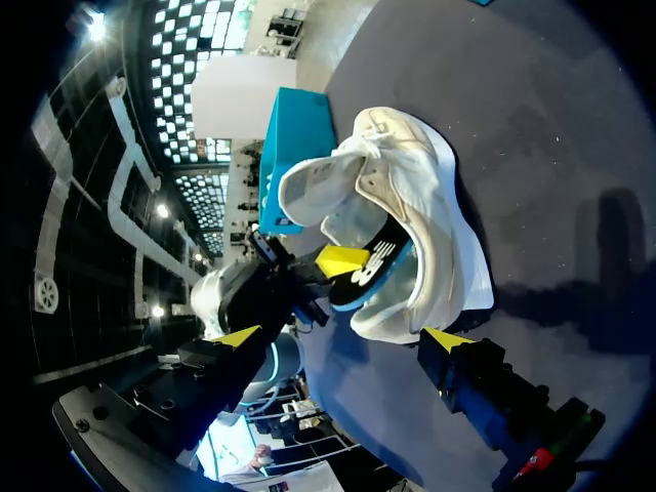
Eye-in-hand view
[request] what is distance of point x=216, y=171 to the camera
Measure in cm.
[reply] 621.5 centimeters.
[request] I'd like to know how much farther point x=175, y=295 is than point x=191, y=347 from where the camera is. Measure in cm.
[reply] 560.9 centimeters.
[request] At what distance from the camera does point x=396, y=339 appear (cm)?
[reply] 14.5 centimeters.
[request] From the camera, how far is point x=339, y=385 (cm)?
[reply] 48.0 centimeters.
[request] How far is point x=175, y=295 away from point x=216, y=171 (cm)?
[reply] 453.6 centimeters.
